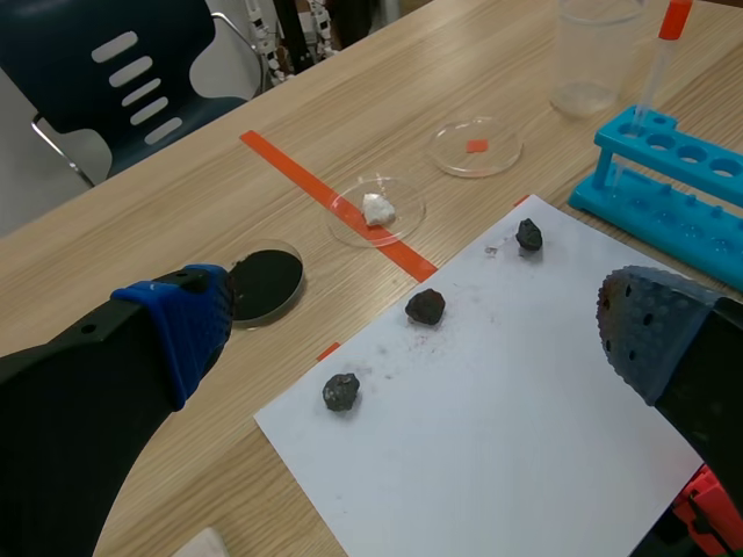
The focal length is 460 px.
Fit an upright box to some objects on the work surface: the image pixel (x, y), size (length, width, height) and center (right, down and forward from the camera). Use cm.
white object: [376, 210]; [3.0, 2.6, 1.6]; [0.7, -6.2, 41.5] cm

